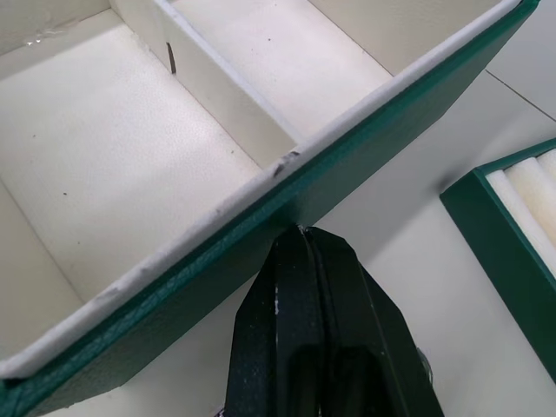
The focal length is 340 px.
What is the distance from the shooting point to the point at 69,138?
0.142 metres

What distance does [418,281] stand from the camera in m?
0.131

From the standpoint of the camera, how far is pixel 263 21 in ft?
0.577

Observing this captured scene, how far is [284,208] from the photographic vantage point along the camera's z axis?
6.9 centimetres

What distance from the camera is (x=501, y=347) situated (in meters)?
0.125

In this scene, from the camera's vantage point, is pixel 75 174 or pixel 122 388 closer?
pixel 122 388

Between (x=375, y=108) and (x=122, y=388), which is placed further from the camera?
(x=122, y=388)

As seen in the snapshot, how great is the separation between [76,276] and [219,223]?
0.296ft

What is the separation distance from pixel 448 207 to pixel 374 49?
0.087 m

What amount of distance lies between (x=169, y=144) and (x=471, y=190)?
0.123 metres

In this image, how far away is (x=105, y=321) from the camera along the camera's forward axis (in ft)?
0.190

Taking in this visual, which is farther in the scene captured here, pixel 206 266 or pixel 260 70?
pixel 260 70

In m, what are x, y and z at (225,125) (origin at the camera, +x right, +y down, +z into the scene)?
(-0.023, -0.035, 0.144)

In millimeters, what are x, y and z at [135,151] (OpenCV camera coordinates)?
(-60, -23, 142)

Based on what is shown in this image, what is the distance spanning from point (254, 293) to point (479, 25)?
8.3 cm

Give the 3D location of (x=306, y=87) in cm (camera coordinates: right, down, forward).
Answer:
(1.3, -5.8, 16.3)

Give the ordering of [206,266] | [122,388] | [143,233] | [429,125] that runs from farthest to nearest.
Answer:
[429,125]
[143,233]
[122,388]
[206,266]

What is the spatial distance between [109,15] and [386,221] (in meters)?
0.164

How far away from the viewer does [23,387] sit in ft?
0.176

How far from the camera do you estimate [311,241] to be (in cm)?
8.0

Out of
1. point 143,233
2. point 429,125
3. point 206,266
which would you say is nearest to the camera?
point 206,266

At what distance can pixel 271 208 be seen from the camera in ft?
0.216

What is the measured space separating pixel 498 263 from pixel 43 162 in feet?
0.607
